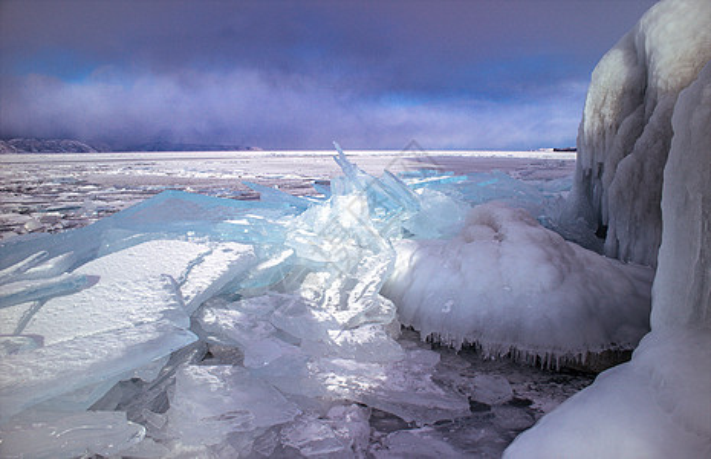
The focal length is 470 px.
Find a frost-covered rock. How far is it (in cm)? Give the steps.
Location: (519, 289)
Edges: (393, 274), (647, 311)
Apparent span = √((647 − 393)² + (311 − 274)²) = 257 px
Actual span ≈ 190.0 cm
Distance = focal length × actual span / apparent span = 470 × 190.0 / 257 = 347.5 cm
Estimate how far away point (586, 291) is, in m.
3.332
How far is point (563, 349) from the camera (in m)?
3.113
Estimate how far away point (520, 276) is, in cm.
346.9
